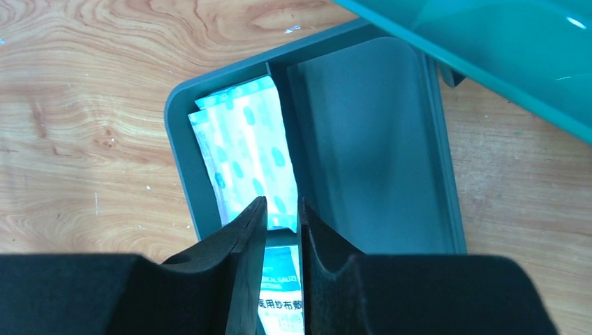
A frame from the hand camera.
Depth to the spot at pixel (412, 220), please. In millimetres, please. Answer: approximately 172 mm
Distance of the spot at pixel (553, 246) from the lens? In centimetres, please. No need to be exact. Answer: approximately 15 cm
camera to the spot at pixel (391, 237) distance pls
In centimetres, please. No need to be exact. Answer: approximately 18 cm
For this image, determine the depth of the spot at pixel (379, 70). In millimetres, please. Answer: approximately 162 mm
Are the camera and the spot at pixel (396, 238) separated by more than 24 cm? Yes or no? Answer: no
